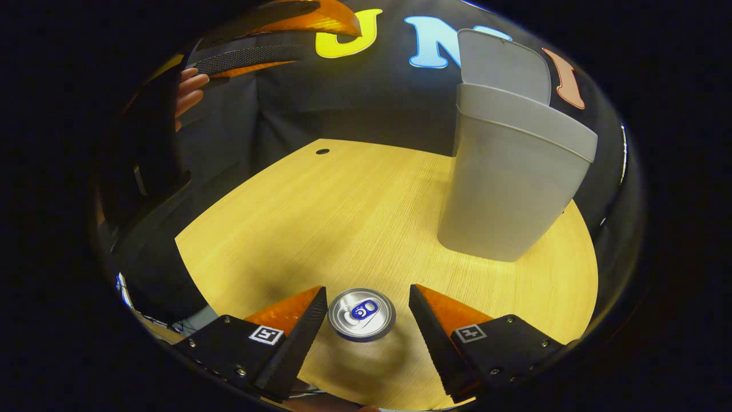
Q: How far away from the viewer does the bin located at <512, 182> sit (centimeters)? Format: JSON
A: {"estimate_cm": 16.6}
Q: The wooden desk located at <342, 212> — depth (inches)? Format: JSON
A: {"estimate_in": 15.8}
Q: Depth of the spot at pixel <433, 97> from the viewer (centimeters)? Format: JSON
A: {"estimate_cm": 42.2}
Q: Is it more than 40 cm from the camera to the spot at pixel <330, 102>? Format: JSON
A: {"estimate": true}
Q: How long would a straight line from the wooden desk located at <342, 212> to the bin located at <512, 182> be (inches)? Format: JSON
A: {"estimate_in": 13.0}
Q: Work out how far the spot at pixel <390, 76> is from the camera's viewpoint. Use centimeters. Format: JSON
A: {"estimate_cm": 42.1}
